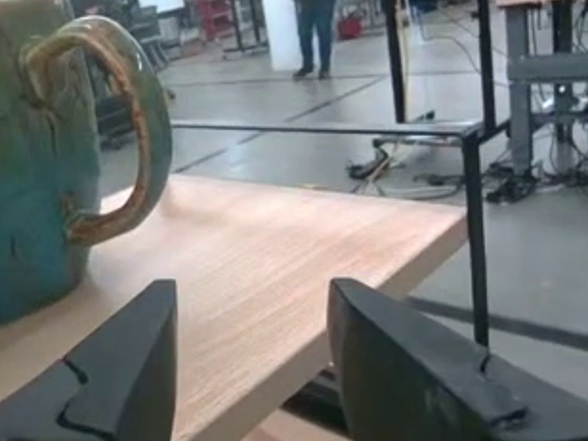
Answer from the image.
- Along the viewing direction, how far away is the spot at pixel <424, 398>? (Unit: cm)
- 7.6 centimeters.
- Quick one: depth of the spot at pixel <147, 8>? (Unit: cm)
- 485.2 centimeters.
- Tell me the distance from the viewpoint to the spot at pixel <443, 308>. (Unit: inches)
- 86.2 inches.
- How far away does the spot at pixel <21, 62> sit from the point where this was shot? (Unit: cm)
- 18.6 centimeters.
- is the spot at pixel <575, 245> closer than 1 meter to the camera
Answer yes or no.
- No.
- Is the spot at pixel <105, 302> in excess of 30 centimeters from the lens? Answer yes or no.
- No.
